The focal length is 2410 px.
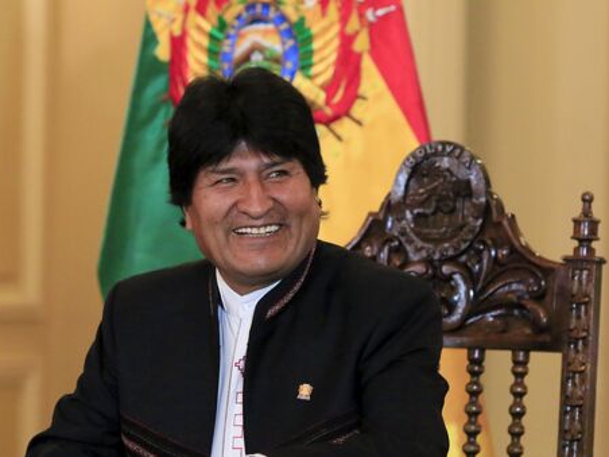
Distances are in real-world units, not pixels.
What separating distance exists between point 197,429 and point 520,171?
3.49 m

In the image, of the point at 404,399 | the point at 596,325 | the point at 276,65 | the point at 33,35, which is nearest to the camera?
the point at 404,399

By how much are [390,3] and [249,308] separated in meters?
2.89

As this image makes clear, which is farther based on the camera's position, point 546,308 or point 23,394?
point 23,394

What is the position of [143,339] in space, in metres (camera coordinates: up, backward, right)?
(-0.18, -3.95, -0.26)

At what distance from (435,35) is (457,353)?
1649mm

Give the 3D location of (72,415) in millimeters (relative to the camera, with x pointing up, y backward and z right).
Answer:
(-301, -3879, -374)

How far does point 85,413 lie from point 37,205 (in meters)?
4.25

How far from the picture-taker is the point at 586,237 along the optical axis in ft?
13.4

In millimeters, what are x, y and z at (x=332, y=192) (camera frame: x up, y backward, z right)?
(100, -6615, 76)

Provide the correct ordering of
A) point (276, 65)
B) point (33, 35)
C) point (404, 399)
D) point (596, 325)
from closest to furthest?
point (404, 399) < point (596, 325) < point (276, 65) < point (33, 35)

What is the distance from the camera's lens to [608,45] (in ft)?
22.0

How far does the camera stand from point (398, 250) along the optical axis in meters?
4.47

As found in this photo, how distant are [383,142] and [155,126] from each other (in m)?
0.74

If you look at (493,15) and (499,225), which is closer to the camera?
(499,225)

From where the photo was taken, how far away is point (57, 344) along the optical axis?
8206 mm

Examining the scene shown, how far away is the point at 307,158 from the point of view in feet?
12.2

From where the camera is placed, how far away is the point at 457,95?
7.10 m

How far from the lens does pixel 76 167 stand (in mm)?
8223

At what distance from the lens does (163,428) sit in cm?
375

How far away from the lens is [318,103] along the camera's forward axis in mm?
6705

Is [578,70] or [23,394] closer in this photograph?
[578,70]

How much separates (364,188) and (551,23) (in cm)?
81
